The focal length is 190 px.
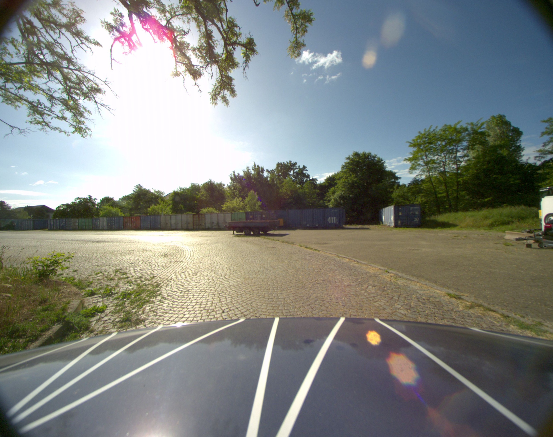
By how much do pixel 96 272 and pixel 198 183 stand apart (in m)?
58.6

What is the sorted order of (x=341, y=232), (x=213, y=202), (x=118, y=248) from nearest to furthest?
(x=118, y=248), (x=341, y=232), (x=213, y=202)

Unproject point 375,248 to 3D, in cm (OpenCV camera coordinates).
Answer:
(513, 146, 1017)

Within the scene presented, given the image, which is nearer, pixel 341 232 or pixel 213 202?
pixel 341 232

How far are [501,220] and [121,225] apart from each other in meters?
53.5

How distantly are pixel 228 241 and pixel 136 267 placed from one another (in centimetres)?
738

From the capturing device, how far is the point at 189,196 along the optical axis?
60.0 meters

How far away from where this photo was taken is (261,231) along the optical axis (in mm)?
18942

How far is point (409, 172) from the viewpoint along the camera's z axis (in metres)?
34.3

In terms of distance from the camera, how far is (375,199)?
119ft

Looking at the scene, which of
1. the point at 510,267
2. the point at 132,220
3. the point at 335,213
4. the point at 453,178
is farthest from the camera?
the point at 132,220

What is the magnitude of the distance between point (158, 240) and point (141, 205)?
2241 inches

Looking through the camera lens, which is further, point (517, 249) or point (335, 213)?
point (335, 213)

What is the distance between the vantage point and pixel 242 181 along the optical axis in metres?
46.0

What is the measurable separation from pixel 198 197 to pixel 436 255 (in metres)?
53.4

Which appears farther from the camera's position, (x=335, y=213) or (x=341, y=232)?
(x=335, y=213)

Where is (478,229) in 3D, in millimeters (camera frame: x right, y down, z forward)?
(16863, 720, 16290)

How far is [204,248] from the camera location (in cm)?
1134

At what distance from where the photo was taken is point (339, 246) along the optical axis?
1124 centimetres

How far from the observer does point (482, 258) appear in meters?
7.01

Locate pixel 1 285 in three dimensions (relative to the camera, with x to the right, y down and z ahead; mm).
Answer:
(-5257, 1241, 3702)

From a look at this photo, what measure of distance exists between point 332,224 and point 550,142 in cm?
2748

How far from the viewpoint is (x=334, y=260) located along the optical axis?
7735 mm
